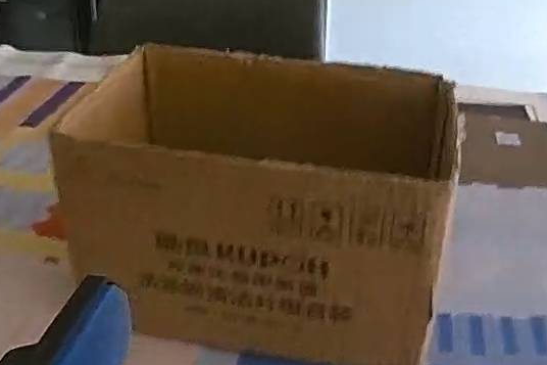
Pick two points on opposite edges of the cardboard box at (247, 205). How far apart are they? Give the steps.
Actual size ≈ 20.1 cm
Edges: (230, 349), (266, 57)
Size in pixels = sqrt((266 - 230)^2 + (349 - 57)^2) = 294 px
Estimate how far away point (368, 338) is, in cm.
35.3
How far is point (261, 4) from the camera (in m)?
0.919
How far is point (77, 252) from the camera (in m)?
0.359
